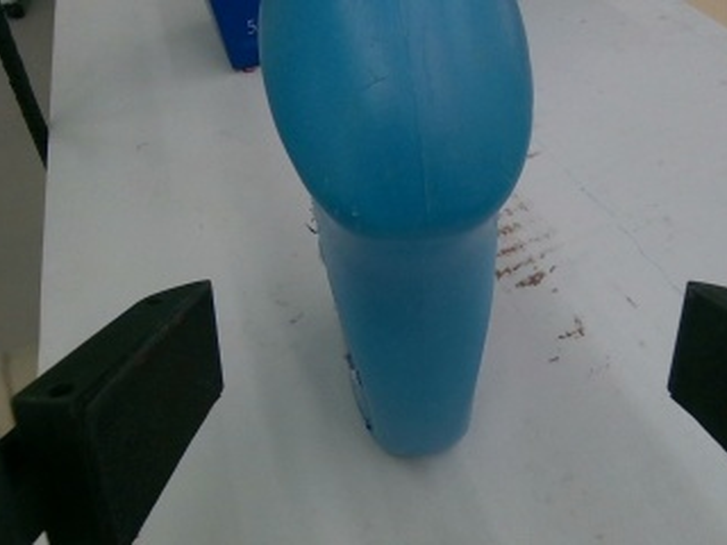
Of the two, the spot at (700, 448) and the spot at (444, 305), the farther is the spot at (700, 448).
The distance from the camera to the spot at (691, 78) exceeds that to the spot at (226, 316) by three inches.
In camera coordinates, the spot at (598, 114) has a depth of twelve inches.
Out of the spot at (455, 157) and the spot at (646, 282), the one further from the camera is the spot at (646, 282).
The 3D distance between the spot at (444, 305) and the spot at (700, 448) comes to six inches.
